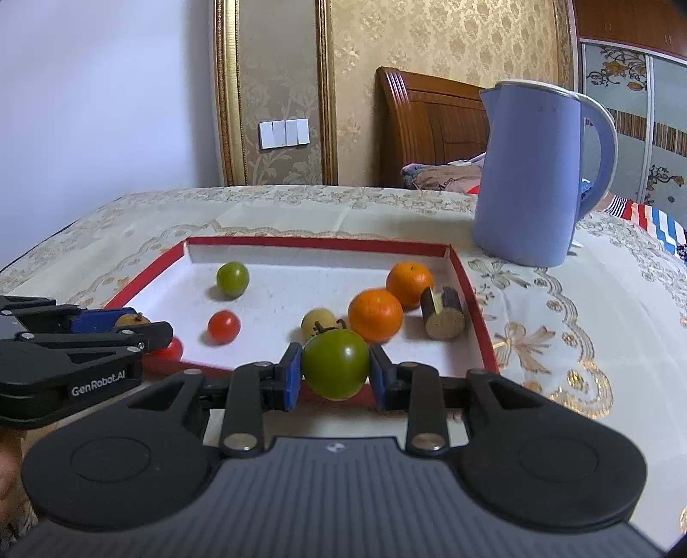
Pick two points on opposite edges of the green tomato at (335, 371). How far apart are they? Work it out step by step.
True size: about 3.0 cm
Opposite edges: (335, 329), (335, 400)
Apparent size = 400 - 329 = 71 px
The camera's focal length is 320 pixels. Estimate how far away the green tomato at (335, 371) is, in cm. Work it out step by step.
Distance = focal length * true size / apparent size = 320 * 3.0 / 71 = 13.5 cm
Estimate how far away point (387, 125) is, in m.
1.182
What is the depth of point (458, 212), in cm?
52.0
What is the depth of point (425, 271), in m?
0.280
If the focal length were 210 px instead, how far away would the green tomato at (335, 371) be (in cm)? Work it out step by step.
Distance = focal length * true size / apparent size = 210 * 3.0 / 71 = 8.9 cm
